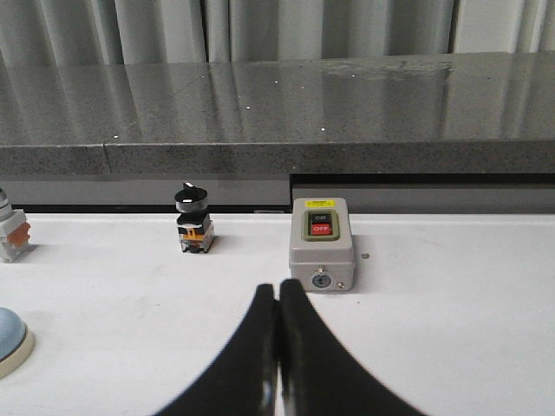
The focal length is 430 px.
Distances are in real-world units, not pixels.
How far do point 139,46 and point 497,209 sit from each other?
3.058 ft

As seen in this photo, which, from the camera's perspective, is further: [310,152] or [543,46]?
[543,46]

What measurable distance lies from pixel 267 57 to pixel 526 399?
0.968 metres

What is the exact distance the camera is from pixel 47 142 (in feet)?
1.746

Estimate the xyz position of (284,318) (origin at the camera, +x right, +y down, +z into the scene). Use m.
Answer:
(0.002, 0.026, 0.093)

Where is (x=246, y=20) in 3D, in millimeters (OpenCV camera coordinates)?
(-67, -427, 1032)

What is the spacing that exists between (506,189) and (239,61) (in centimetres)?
75.0

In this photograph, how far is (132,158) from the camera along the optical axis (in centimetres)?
51.6

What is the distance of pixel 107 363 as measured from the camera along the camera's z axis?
33.5cm

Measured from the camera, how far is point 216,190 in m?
0.540

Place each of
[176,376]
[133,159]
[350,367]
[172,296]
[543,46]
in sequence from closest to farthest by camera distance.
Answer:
[350,367]
[176,376]
[172,296]
[133,159]
[543,46]

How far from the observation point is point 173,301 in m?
0.398

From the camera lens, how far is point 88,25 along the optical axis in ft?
3.599

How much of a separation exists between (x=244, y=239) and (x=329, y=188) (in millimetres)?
123

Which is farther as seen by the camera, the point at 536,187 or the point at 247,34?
the point at 247,34

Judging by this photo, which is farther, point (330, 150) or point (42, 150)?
point (42, 150)

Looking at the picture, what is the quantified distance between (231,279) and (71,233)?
0.226 m

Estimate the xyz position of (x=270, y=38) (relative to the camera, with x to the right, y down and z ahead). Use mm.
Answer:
(-12, -402, 1081)

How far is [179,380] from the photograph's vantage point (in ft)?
1.042

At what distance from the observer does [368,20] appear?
1046 millimetres

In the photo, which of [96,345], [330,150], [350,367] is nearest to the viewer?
[350,367]

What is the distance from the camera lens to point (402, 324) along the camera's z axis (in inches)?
14.02

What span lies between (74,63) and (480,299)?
1132 mm
